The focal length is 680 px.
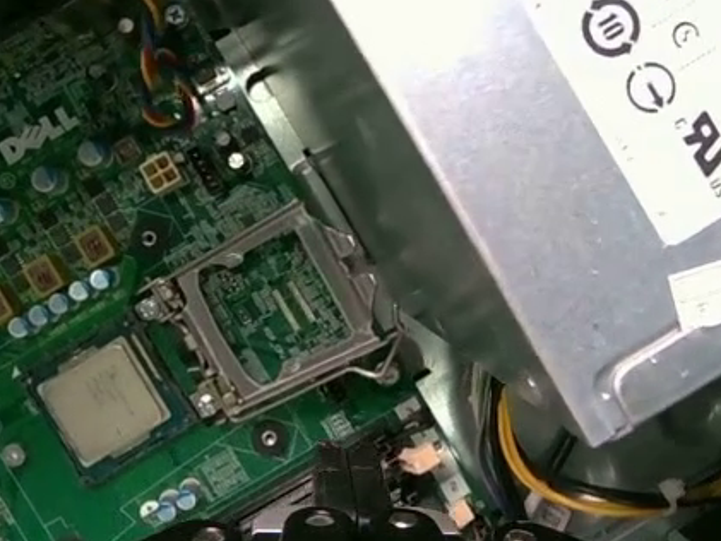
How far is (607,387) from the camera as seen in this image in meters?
0.080

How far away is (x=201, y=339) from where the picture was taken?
0.687 feet

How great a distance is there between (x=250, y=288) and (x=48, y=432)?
80 mm

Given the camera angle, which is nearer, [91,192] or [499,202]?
[499,202]

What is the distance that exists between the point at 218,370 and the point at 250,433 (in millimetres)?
25

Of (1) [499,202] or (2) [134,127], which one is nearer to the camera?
(1) [499,202]

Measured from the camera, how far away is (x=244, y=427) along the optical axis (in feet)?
0.719

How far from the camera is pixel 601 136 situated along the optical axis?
78 mm

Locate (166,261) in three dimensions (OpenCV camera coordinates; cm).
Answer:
(-6.2, -0.3, 21.4)

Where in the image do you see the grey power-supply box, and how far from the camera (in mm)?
(591, 95), 78 mm

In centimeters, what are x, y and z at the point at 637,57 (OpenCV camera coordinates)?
(3.1, -2.4, 7.8)

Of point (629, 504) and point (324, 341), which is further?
point (324, 341)

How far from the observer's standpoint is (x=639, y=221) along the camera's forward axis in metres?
0.079

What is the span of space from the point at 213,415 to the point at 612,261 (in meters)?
0.164

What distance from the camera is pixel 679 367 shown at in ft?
0.264

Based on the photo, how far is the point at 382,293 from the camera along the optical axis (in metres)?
0.227

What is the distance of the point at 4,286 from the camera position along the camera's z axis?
20.6 cm

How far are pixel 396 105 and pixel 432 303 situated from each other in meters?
0.078
